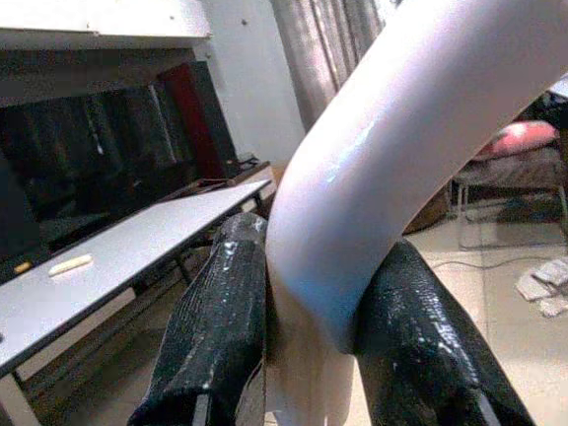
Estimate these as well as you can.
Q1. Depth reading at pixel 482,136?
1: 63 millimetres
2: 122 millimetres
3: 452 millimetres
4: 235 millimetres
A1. 1

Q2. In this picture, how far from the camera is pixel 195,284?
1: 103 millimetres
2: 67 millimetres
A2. 2

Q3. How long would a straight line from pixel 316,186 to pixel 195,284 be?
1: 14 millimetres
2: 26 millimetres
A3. 2

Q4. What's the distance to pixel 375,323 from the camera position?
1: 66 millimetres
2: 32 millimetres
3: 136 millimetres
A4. 1

